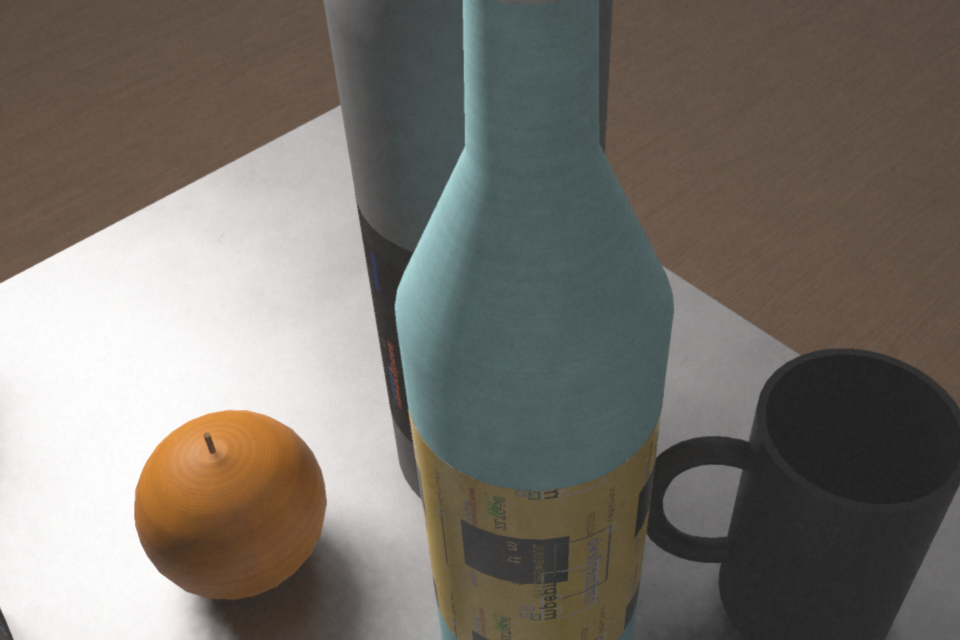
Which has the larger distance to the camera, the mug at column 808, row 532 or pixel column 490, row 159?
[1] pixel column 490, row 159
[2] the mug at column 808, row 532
2
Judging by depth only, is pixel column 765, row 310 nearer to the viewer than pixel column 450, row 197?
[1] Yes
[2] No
2
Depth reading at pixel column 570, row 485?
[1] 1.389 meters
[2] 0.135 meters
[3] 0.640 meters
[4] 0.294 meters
4
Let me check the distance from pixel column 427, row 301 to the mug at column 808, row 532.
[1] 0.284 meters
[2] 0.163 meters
2
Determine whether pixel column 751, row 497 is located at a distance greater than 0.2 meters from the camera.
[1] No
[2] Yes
2
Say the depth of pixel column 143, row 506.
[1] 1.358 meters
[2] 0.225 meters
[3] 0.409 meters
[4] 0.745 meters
3
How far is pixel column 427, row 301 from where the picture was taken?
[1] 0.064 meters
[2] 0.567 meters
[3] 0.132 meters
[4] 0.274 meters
4
